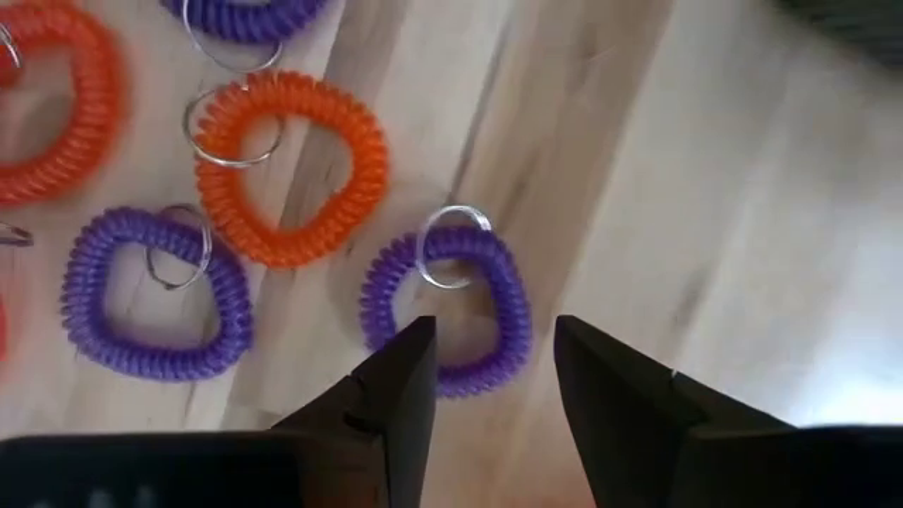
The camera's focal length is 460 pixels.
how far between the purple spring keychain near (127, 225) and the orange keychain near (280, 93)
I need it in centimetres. ~5.4 centimetres
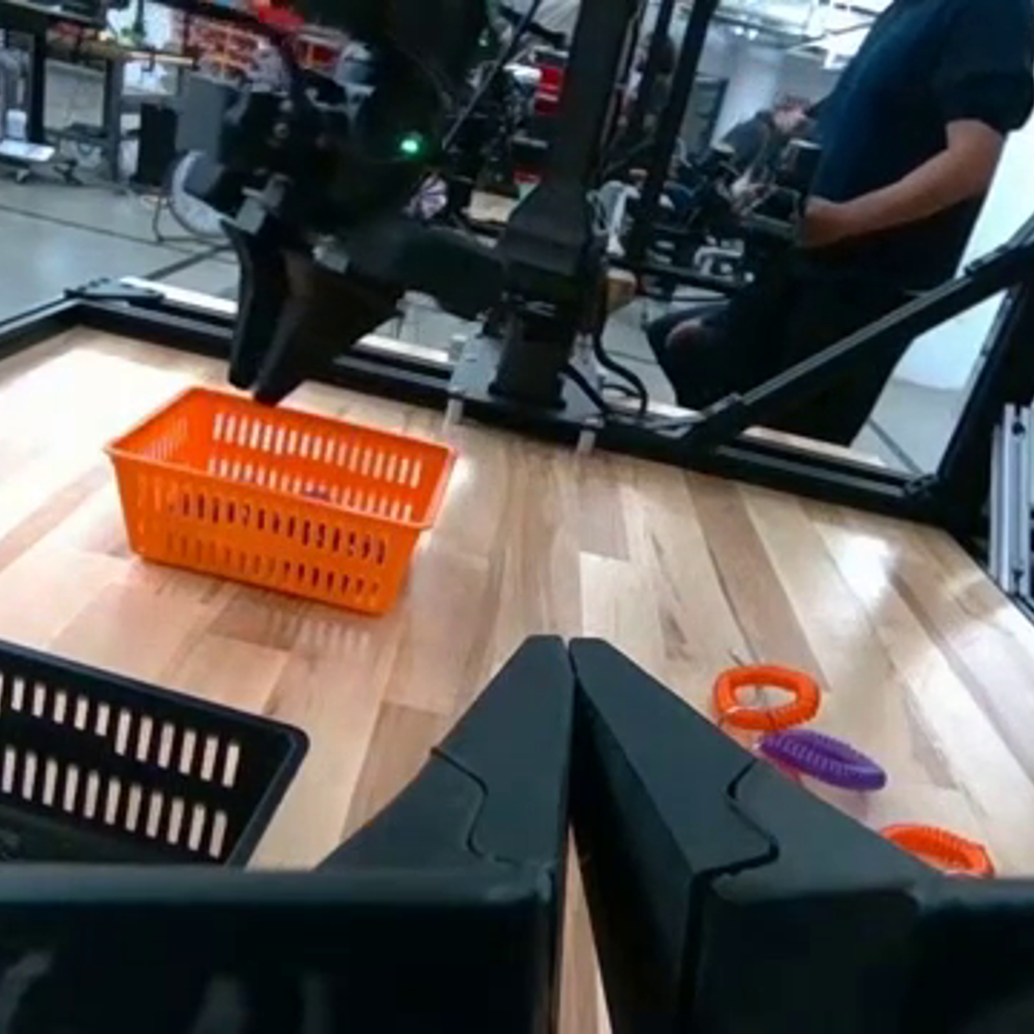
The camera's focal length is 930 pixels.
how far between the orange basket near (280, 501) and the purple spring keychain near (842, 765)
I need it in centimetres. ~27.1 centimetres
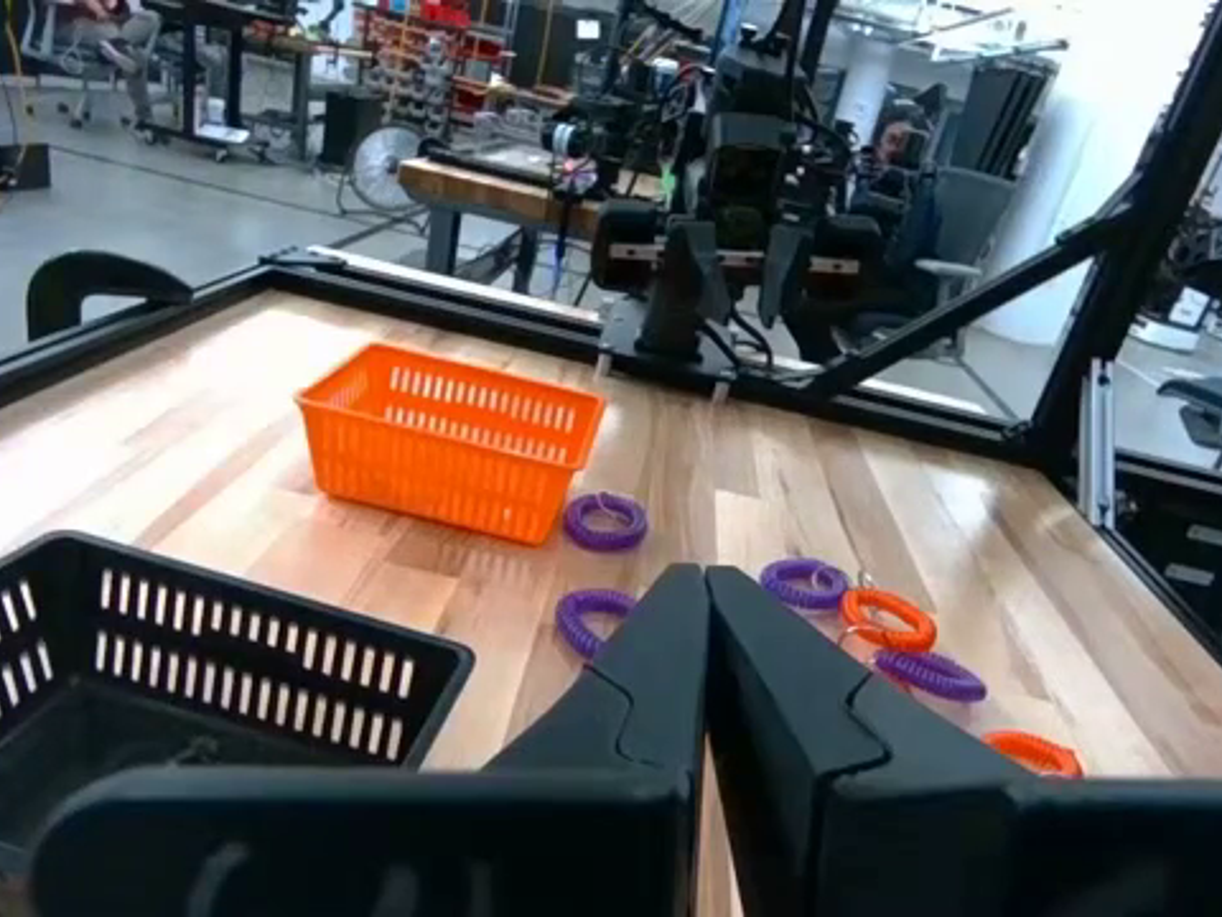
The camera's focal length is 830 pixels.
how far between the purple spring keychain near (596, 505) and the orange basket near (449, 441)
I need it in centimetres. ~11.9 centimetres
